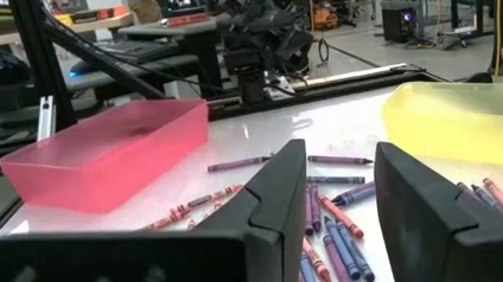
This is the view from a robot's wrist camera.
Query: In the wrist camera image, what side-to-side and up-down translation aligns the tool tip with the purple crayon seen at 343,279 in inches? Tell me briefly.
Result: About 0.9 inches right and 8.2 inches down.
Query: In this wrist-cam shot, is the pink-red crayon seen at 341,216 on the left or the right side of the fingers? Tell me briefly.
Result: Right, that's it.
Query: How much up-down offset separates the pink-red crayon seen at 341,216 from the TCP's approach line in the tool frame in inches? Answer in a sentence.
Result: Offset is 8.2 inches down.
